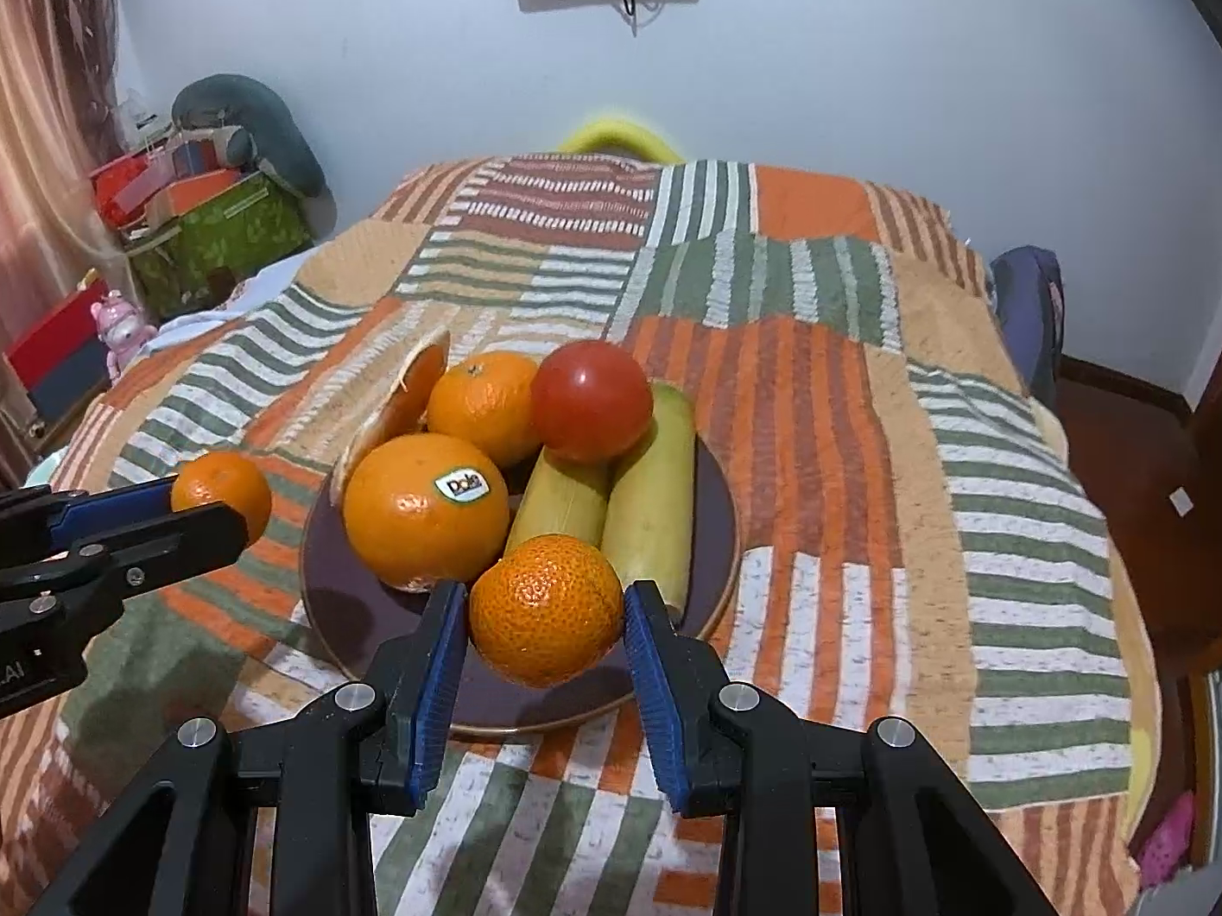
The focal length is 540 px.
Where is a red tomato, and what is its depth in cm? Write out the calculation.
Location: (592, 396)
Opposite edges: (592, 340), (592, 463)
Size in the image = 463 - 340 = 123 px
True size: about 4.8 cm
Distance = focal length * true size / size in the image = 540 * 4.8 / 123 = 21.1 cm
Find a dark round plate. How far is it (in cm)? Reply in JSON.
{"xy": [351, 610], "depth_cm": 21.3}
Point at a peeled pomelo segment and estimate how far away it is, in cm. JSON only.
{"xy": [400, 412], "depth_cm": 24.5}
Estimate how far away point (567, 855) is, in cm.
14.4
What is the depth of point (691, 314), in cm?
34.7
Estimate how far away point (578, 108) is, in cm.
108.4
